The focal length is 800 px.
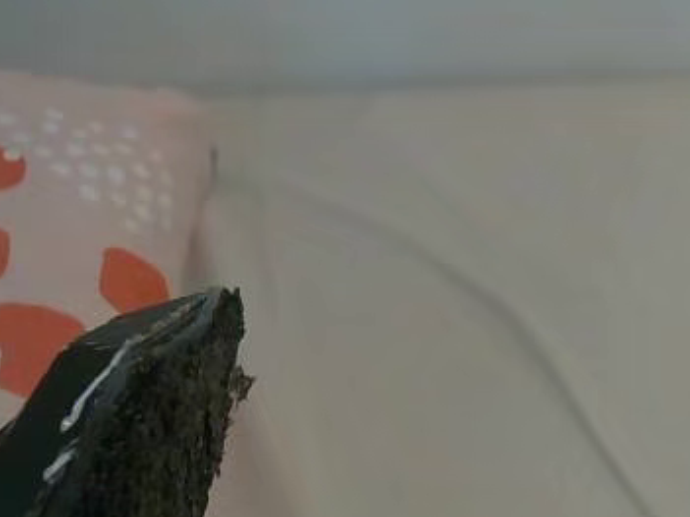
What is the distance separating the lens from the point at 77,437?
0.227 ft

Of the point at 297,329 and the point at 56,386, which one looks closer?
the point at 56,386

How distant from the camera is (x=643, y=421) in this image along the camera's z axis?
0.493 m

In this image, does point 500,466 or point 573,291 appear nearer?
point 500,466

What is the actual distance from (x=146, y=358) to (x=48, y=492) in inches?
0.70

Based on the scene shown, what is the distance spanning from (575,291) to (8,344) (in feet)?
1.252

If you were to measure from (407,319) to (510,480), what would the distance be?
0.496 feet

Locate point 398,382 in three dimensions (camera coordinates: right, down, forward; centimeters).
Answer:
(3.5, 8.1, 53.0)

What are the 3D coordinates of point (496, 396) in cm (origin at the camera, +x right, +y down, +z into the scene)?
(9.7, 8.9, 51.6)

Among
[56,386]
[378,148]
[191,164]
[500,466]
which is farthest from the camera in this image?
[378,148]

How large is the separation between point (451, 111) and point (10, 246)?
0.490m

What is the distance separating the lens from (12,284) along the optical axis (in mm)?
440

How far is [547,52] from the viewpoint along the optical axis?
87.4 cm

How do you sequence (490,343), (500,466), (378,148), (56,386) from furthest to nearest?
(378,148) > (490,343) > (500,466) > (56,386)

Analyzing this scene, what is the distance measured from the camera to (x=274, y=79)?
884 mm

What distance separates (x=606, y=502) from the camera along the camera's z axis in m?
0.449

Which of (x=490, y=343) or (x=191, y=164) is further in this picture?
(x=191, y=164)

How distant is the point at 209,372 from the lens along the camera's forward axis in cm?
10.0

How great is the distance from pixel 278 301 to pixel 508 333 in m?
0.167

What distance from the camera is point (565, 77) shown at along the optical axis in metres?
0.878

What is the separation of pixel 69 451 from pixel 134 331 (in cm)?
2.2

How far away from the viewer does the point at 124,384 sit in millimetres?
75

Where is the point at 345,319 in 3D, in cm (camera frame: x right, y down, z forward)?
(0.1, 4.3, 58.0)
